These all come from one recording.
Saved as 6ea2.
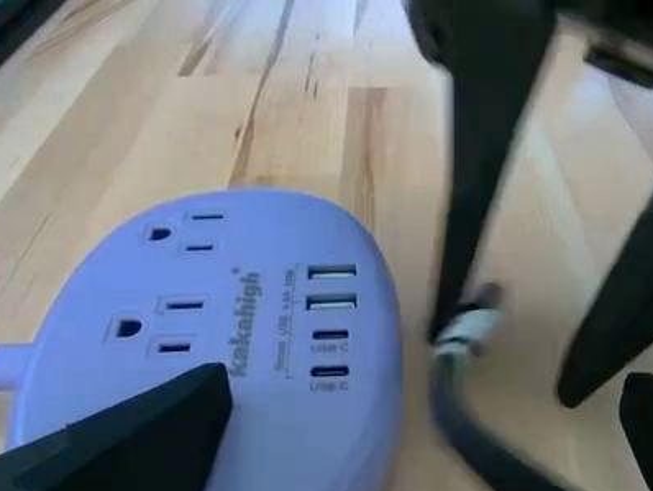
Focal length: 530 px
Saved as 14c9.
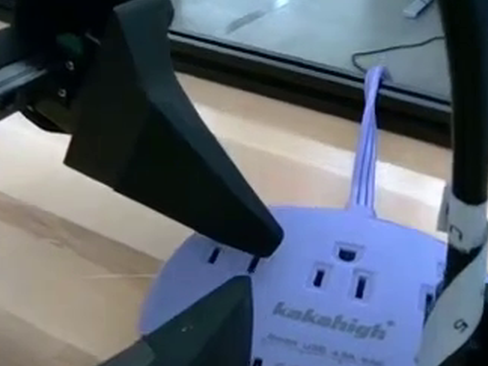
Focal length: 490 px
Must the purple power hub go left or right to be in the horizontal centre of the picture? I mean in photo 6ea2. right
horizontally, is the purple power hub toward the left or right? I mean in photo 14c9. right
